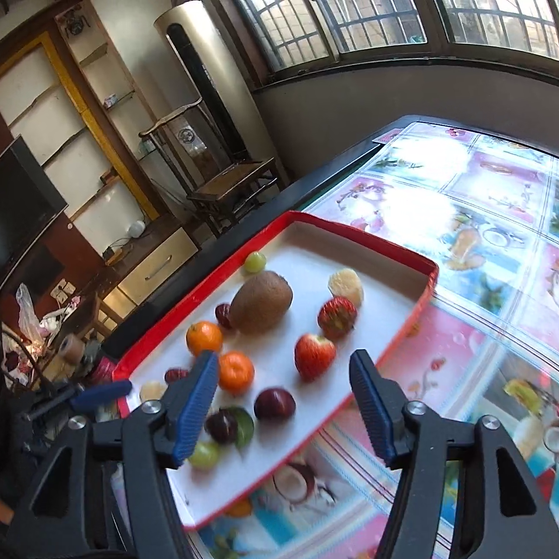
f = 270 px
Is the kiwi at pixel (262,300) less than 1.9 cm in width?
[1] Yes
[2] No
[2]
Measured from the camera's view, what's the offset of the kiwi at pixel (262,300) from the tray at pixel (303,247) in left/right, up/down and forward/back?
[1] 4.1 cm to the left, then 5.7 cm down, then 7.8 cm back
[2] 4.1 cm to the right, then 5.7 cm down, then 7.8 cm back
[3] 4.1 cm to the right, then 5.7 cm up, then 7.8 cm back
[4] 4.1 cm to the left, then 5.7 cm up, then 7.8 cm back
[1]
